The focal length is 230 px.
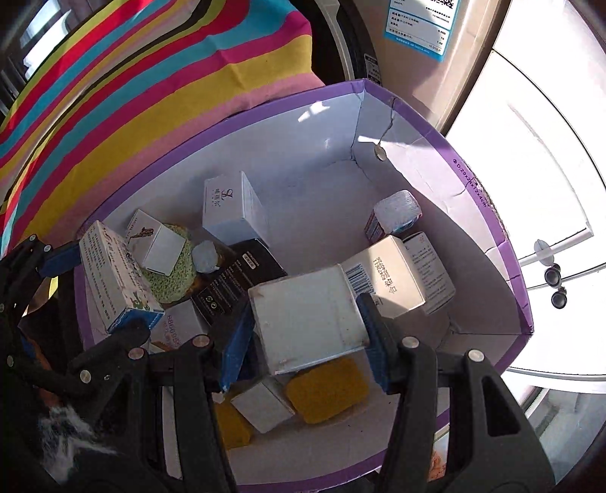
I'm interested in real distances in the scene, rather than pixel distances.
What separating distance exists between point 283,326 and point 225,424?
6.70 inches

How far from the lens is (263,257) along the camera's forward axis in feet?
0.64

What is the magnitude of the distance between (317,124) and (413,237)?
0.437 ft

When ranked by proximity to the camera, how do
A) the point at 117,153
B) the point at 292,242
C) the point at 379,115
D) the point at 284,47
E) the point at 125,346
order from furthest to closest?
the point at 292,242
the point at 379,115
the point at 284,47
the point at 117,153
the point at 125,346

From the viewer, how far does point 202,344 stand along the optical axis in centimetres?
7.3

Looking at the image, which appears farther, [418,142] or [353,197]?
[353,197]

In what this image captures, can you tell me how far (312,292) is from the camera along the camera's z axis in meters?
0.10

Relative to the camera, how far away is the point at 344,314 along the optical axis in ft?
0.31

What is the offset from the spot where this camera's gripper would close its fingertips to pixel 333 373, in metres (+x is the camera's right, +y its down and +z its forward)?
(0.020, 0.081, 0.043)

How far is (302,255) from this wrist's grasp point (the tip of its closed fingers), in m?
0.10

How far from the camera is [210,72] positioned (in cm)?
13.9

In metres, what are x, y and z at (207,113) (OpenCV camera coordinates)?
(-0.067, -0.081, 0.130)

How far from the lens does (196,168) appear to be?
175 millimetres

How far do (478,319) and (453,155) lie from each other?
5.52 inches

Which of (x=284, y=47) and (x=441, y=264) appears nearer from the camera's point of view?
(x=284, y=47)

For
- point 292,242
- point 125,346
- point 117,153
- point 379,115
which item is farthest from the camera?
point 292,242

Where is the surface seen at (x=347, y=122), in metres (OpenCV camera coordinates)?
(0.039, -0.110, 0.208)

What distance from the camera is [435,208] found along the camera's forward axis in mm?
178

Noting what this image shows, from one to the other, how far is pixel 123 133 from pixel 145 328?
0.14 metres

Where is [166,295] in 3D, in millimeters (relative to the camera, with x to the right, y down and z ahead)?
(-131, 56, 181)

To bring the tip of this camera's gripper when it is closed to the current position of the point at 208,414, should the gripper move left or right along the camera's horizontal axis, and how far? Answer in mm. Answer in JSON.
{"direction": "left", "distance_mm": 28}

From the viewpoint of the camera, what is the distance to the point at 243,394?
16.0cm

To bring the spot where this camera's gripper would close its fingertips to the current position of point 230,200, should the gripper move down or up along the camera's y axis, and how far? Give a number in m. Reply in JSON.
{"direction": "up", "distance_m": 0.062}

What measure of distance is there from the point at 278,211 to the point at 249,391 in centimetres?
18.3

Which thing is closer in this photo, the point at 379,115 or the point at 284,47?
the point at 284,47

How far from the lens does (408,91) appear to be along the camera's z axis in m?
0.20
